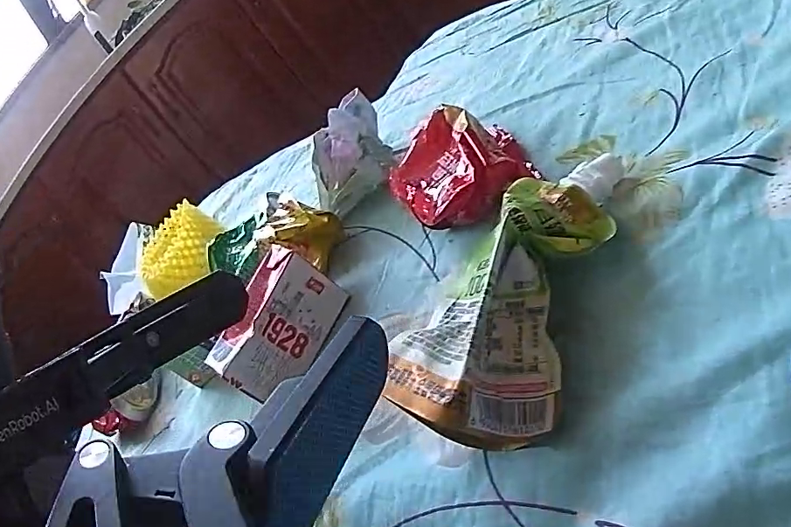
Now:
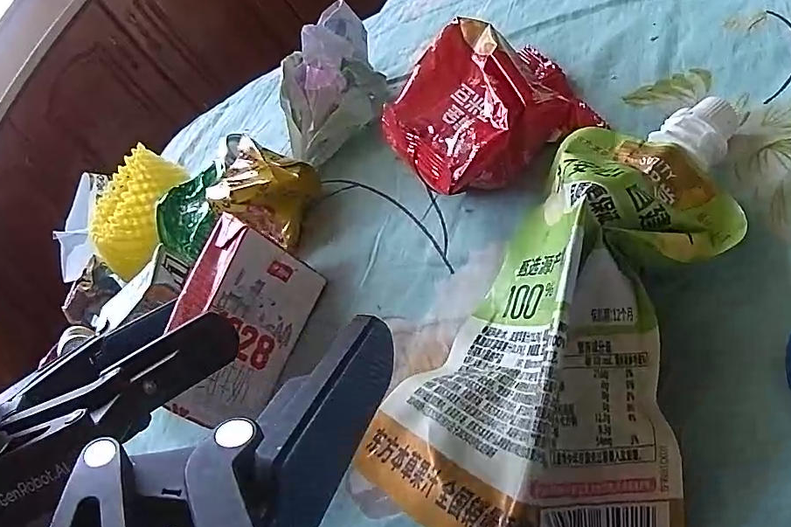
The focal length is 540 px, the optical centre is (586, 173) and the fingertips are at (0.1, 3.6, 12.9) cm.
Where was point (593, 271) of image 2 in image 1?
[514, 259]
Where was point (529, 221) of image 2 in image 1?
[485, 240]
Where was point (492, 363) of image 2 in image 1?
[455, 320]
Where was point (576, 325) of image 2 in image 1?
[503, 291]
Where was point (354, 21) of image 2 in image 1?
[366, 105]
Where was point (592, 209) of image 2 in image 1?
[512, 222]
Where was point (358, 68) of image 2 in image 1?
[371, 141]
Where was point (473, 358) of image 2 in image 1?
[445, 319]
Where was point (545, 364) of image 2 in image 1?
[480, 311]
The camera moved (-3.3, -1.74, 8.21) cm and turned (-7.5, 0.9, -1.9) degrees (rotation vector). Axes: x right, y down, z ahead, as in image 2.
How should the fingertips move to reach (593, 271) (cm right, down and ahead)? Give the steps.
Same point in image 1: (514, 259)
Lens distortion: small
With the camera's turn undone = (514, 259) rotated by (7.5, -0.9, 1.9) degrees = (505, 185)
Shift in x = 505 − 593 = -88 px
Pixels from centre = 505 − 586 = -81 px
Depth = (focal length × move right − pixels from centre × move ahead) / shift = (540 × (-3.3) − (-81) × 8.21) / (-88) = (-1782 − (-665.01)) / (-88) = -1116.99 / (-88) = 12.7 cm
Right of the camera = (x − centre x) × depth / focal length = (593 − 586) × 12.7 / 540 = 0.2 cm
Down from the camera = (y − centre y) × depth / focal length = (271 − 173) × 12.7 / 540 = 2.3 cm
Offset = (right, down, depth) − fingertips = (0.2, 2.3, 12.7) − (0.1, 3.6, 12.9) = (0.1, -1.3, -0.2) cm
If I closed now, would that point be between the fingertips? maybe
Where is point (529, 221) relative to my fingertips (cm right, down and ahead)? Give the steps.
Same point in image 1: (485, 240)
Lens distortion: small
With the camera's turn undone = (485, 240) rotated by (7.5, -0.9, 1.9) degrees = (476, 166)
Shift in y = 166 − 221 = -55 px
Pixels from centre = 166 − 173 = -7 px
Depth = (focal length × move down − pixels from centre × move ahead) / shift = (540 × (-1.74) − (-7) × 8.21) / (-55) = (-939.6 − (-57.47)) / (-55) = -882.13 / (-55) = 16.0 cm
Right of the camera = (x − centre x) × depth / focal length = (529 − 586) × 16.0 / 540 = -1.7 cm
Down from the camera = (y − centre y) × depth / focal length = (221 − 173) × 16.0 / 540 = 1.4 cm
Offset = (right, down, depth) − fingertips = (-1.7, 1.4, 16.0) − (0.1, 3.6, 12.9) = (-1.8, -2.2, 3.1) cm
If I closed now, would that point be between the fingertips? no
